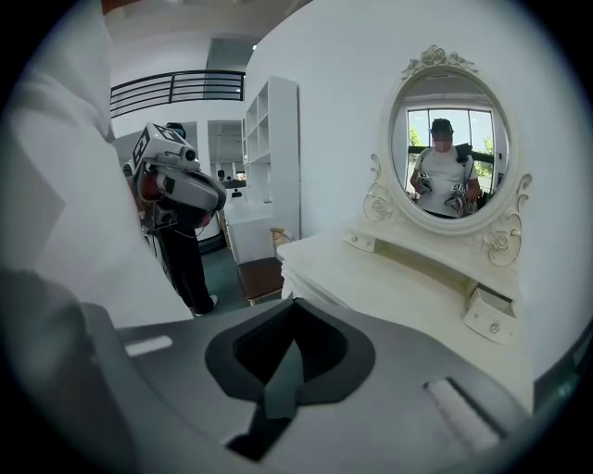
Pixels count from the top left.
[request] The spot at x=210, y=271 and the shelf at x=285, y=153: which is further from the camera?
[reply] spot at x=210, y=271
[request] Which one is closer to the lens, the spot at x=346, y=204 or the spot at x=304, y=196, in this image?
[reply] spot at x=346, y=204
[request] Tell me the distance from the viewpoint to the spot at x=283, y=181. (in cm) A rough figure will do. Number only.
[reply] 111
